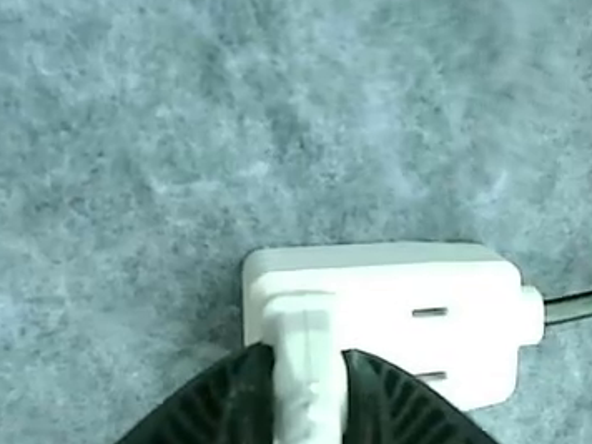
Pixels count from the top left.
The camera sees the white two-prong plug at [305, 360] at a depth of 11.1 cm.
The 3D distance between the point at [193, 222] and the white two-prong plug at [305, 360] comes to 3.0 cm.
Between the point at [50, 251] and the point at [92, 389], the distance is 2.4 cm.
